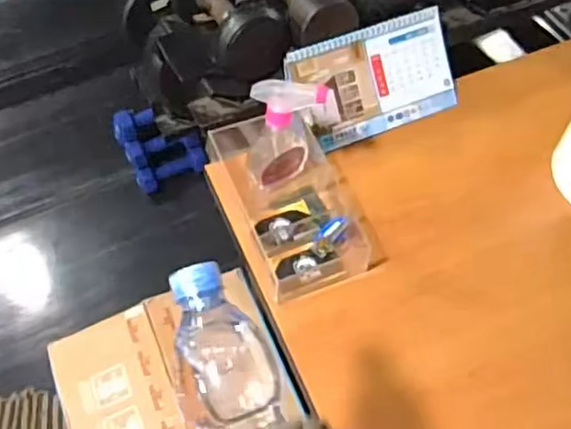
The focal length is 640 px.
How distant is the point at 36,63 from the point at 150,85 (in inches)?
57.50

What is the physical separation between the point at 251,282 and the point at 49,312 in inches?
43.04

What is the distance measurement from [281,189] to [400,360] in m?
0.287

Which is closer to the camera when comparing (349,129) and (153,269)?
(349,129)

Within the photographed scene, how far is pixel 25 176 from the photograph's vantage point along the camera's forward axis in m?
1.930

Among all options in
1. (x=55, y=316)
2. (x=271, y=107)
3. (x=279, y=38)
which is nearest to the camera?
(x=271, y=107)

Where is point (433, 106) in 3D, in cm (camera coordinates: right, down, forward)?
(22.4, -16.4, 97.6)

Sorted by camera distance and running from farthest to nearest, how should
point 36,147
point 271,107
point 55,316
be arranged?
point 36,147 → point 55,316 → point 271,107

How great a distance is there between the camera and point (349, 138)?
3.100 ft

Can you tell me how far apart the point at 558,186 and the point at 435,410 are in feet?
1.218

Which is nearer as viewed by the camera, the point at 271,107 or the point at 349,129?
the point at 271,107

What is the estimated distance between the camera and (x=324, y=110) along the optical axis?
920 millimetres

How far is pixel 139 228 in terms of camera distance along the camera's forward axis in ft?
6.186

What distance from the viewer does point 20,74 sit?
2480 mm

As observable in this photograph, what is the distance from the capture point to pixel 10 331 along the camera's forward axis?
66.94 inches

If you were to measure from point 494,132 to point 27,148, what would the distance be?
1.512m

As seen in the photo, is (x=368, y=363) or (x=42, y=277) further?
(x=42, y=277)

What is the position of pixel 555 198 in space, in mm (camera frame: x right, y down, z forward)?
(375, -22, 899)

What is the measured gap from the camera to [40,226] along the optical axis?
6.088ft

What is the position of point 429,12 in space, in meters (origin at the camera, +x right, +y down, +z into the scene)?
(0.212, -0.298, 0.950)

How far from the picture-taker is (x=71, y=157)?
1960mm

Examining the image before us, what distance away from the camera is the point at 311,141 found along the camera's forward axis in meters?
0.872

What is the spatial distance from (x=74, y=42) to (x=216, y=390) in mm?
2458
